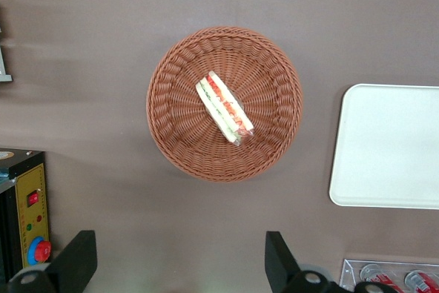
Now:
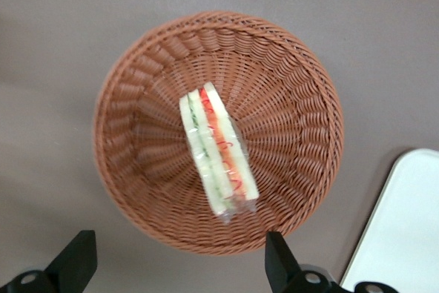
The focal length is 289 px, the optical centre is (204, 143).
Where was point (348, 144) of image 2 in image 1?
[309, 91]
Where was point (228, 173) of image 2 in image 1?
[233, 118]
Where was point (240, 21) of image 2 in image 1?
[222, 30]
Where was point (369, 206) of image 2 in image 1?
[335, 130]
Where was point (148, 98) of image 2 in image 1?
[175, 90]
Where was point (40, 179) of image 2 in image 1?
[115, 159]
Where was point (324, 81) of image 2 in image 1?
[280, 54]
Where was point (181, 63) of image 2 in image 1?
[191, 63]
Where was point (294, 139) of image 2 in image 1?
[273, 95]
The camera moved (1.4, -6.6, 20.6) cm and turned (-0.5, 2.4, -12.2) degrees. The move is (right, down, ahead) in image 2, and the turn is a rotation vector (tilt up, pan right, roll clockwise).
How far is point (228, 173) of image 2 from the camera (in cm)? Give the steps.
Match in image 1: (233, 118)
Lens distortion: small
Without the rotation = (233, 118) rotated by (0.5, -2.4, 12.2) degrees = (226, 121)
Disparity in y = 121 - 173 = -52 px
Pixels from centre = 121 - 143 = -22 px
Depth = (focal length · move down - pixels from centre · move ahead) / disparity = (289 · (-6.6) - (-22) · 20.6) / (-52) = (-1907.4 - (-453.2)) / (-52) = -1454.2 / (-52) = 28.0 cm
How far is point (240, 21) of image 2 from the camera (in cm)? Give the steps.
Match in image 1: (222, 30)
Lens distortion: small
Without the rotation = (222, 30) rotated by (0.5, -2.4, 12.2) degrees = (234, 33)
Disparity in y = 33 - 21 = 12 px
Pixels from centre = 33 - 143 = -110 px
Depth = (focal length · move down - pixels from centre · move ahead) / disparity = (289 · (-6.6) - (-110) · 20.6) / 12 = (-1907.4 - (-2266)) / 12 = 358.6 / 12 = 29.9 cm
